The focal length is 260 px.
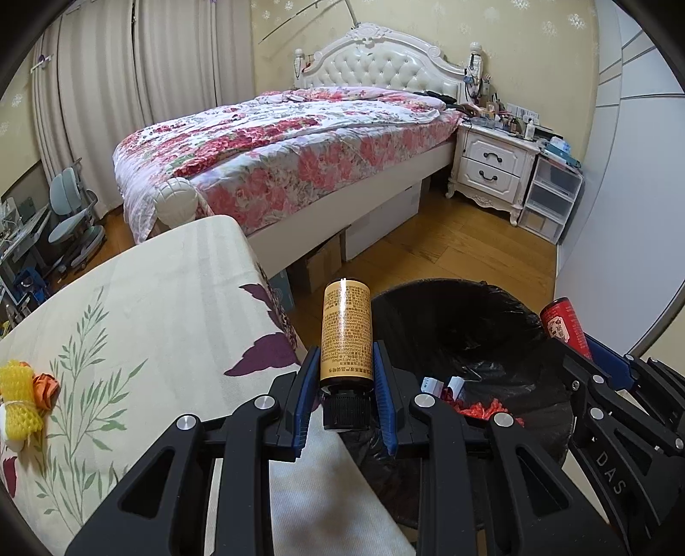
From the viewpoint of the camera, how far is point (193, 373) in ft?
0.49

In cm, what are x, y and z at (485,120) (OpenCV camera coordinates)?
(90.5, -107.2, 125.4)

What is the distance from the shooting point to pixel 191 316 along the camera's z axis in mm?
183

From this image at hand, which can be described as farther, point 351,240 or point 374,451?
point 351,240

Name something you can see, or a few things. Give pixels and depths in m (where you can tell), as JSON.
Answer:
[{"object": "yellow foam net", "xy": [17, 398]}, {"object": "white nightstand", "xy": [492, 167], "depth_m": 1.310}, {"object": "floral quilt", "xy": [278, 146], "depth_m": 0.590}, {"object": "yellow bottle", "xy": [346, 332], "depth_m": 0.111}, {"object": "black-lined trash bin", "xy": [454, 312], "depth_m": 0.316}, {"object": "orange paper flower", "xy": [45, 385]}]

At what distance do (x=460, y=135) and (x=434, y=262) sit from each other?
890 millimetres

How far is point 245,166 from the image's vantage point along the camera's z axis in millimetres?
526

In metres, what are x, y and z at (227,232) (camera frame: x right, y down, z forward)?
(-0.130, -0.062, 0.268)

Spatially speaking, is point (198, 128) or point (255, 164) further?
point (198, 128)

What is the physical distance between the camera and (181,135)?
0.85 metres

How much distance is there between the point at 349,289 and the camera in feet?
0.41

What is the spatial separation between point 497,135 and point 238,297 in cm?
164.0

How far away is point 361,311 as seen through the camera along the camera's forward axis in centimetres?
11.9

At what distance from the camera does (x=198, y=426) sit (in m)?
0.06

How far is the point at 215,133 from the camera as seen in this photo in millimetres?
657

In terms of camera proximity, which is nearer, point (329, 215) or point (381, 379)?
point (381, 379)

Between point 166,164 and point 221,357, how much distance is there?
0.59 metres

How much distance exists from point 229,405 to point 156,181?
0.55 meters
